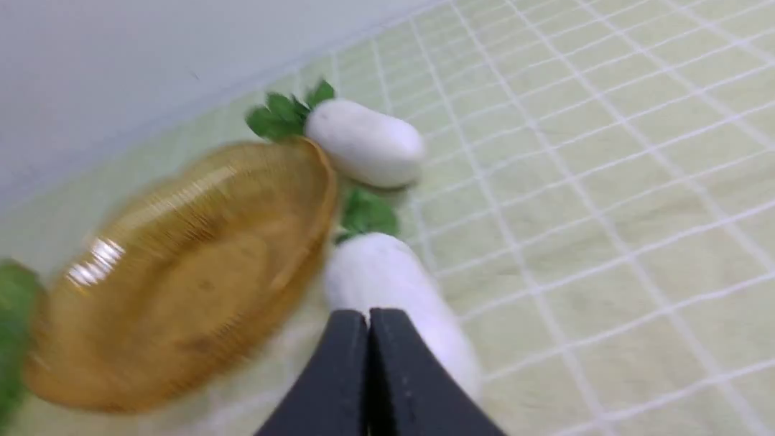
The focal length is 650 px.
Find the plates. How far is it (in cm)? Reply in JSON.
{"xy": [189, 271], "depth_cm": 51.1}
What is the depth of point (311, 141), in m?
0.497
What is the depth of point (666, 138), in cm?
39.1
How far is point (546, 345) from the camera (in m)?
0.308
